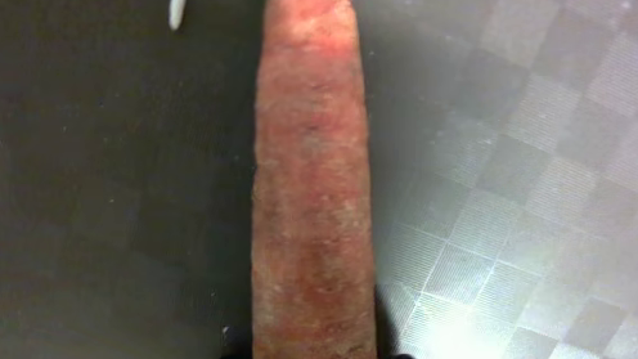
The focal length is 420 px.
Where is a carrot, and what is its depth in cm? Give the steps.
Position in the image: (313, 261)
Edges: (253, 230), (369, 224)
Span in the image = √((369 - 253)² + (230 - 224)²) = 116 px
Physical span ≈ 2.0 cm
Distance = focal length · physical span / span in the image = 420 · 2.0 / 116 = 7.2 cm
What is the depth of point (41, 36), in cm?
7.5
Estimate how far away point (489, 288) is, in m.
0.095
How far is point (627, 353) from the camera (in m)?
0.102
